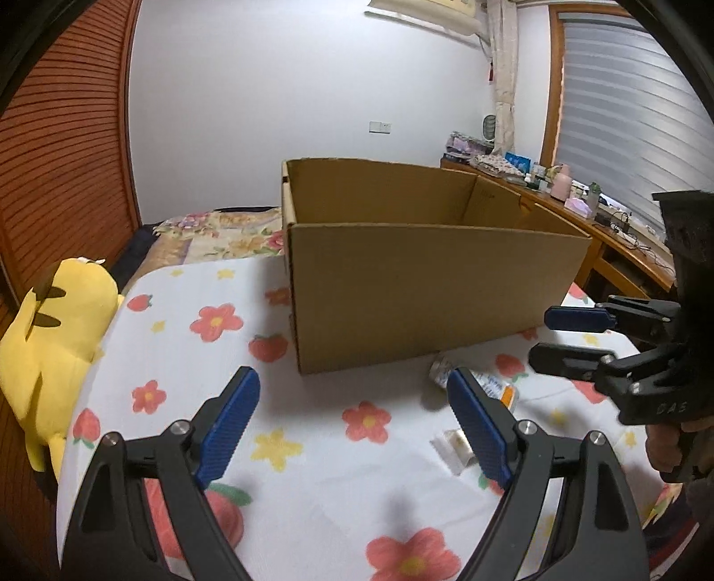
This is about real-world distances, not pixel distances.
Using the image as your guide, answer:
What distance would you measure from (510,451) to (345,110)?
2.12 metres

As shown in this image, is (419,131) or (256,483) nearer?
(256,483)

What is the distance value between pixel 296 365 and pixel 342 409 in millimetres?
53

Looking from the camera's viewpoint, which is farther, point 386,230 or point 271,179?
point 271,179

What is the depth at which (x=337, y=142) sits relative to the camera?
1.80m

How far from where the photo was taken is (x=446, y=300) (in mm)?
193

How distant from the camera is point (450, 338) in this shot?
0.748 ft

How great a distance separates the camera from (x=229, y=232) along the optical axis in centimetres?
104.2

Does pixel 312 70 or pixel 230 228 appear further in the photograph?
pixel 312 70

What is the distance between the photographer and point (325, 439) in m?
0.16

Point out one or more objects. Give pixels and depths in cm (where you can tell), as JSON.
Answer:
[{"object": "orange label", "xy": [496, 386], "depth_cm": 19.8}, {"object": "small pale packet", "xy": [454, 449], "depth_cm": 15.9}, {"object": "open cardboard box", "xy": [428, 291], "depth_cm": 18.1}, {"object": "flowered tablecloth", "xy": [187, 357], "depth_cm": 20.2}, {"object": "yellow plush toy", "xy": [58, 339]}, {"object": "cluttered wooden desk", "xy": [608, 236]}]

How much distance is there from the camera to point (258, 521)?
11.0cm

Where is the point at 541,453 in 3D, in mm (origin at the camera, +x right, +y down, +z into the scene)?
(53, 45, 55)

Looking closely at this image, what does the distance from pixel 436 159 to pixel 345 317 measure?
7.726ft

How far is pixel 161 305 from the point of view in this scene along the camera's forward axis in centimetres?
25.2

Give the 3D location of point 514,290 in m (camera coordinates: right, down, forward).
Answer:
(0.139, -0.005, 0.211)

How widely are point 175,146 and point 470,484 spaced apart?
2.21 metres

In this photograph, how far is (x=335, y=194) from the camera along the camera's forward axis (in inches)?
13.88
